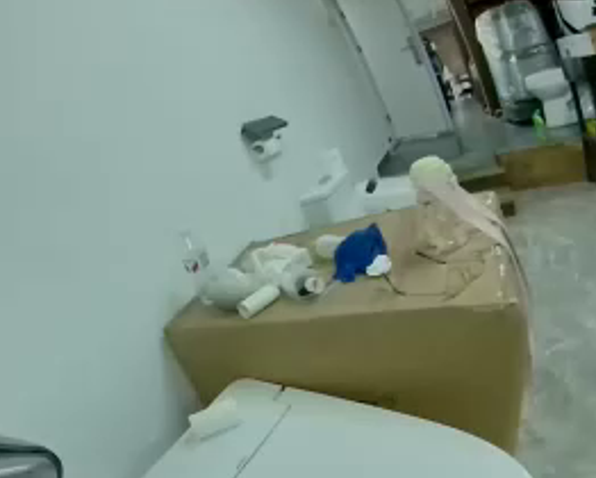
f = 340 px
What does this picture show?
A tilted view of a room with a large cardboard box holding assorted items, a white glossy surface in front of it, and toilets and an open door in the background.
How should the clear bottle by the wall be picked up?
Grip its sides gently, keeping it upright.
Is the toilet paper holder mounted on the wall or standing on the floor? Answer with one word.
Wall
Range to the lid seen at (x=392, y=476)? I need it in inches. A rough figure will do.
~18 inches
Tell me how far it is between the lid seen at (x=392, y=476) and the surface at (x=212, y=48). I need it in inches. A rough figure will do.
~66 inches
